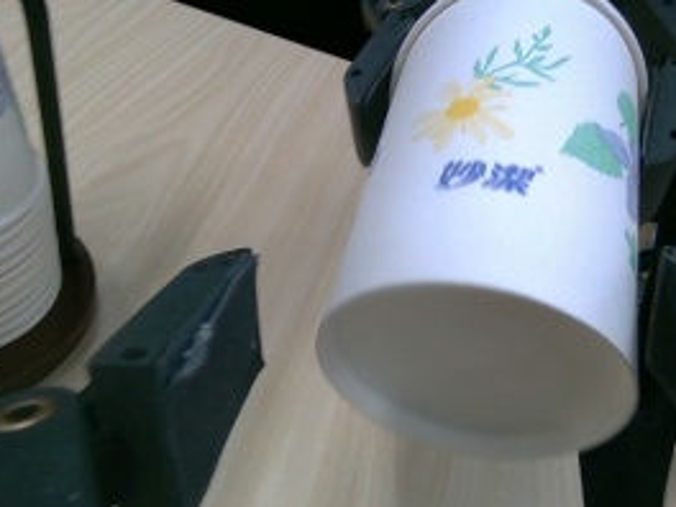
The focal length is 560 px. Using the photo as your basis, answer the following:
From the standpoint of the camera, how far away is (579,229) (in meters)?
0.09

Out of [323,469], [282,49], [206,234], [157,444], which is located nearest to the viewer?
[157,444]

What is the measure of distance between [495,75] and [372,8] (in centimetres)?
8.4

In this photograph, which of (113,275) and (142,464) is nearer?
(142,464)

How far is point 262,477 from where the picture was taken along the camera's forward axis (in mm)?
202

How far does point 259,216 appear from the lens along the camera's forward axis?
308 mm

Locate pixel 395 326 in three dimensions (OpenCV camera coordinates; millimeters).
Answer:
(10, 12, 92)

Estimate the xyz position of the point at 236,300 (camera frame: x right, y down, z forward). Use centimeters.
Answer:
(-1.6, 0.7, 9.0)

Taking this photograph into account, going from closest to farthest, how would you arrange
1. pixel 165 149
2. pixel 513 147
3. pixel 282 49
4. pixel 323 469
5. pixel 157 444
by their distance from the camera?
pixel 157 444 → pixel 513 147 → pixel 323 469 → pixel 165 149 → pixel 282 49

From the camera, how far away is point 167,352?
7.2 cm

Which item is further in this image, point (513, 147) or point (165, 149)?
point (165, 149)

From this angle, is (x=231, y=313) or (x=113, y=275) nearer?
(x=231, y=313)

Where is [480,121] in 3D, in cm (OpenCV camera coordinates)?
(2.6, -2.4, 9.8)

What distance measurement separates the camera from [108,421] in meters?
0.07

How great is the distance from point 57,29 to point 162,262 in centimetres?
24.2

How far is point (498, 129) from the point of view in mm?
96

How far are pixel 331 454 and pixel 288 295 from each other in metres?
0.08

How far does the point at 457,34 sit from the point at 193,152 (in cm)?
24.8

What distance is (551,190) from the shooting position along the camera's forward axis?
88mm

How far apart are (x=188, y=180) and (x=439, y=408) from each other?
0.24 meters

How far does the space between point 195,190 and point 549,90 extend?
24.1cm

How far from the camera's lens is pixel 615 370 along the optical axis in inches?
3.32

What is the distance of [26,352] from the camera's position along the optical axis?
20.7 cm
